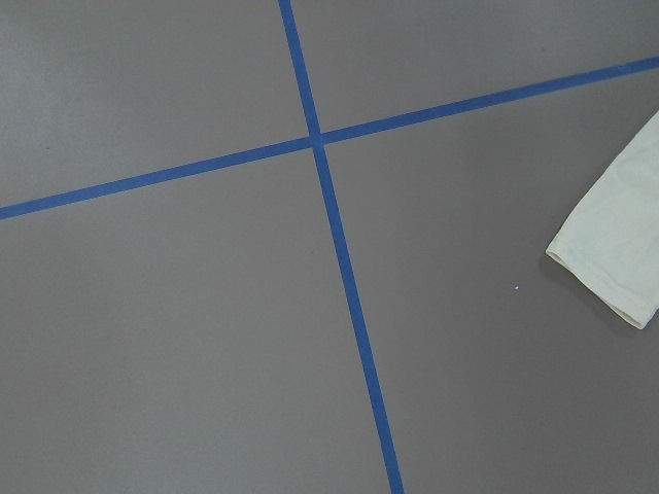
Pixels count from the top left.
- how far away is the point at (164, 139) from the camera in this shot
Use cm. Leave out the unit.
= 41.0
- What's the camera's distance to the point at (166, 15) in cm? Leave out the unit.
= 41.9
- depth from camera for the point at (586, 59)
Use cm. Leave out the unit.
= 40.6
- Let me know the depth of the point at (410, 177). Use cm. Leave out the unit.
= 40.3
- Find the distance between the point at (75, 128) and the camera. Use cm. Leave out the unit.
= 41.3
